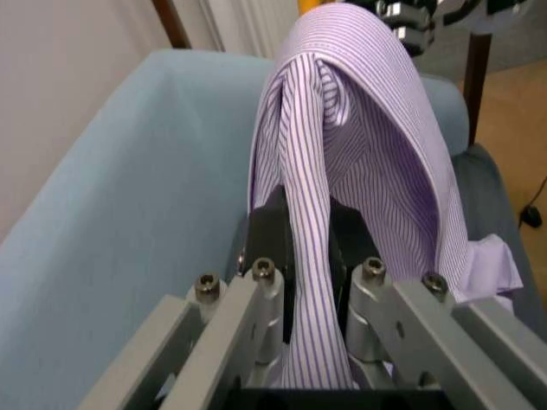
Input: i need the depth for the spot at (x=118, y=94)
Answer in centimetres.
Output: 58.5 cm
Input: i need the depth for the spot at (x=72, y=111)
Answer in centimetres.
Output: 55.0 cm
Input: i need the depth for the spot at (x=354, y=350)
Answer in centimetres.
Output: 8.6 cm
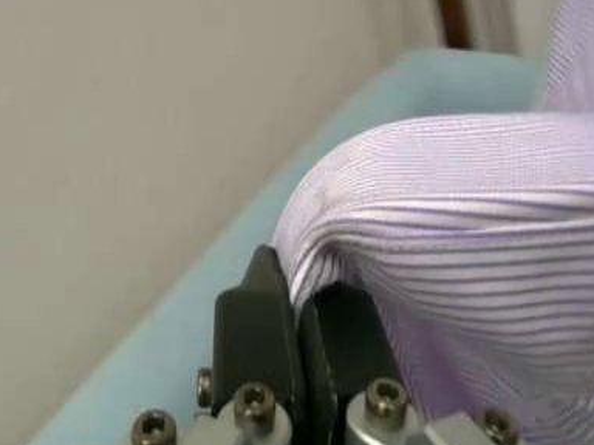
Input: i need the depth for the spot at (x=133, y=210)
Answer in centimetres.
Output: 51.9 cm
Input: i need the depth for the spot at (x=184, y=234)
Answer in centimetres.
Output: 56.6 cm
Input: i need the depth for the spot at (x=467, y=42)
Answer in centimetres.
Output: 79.4 cm
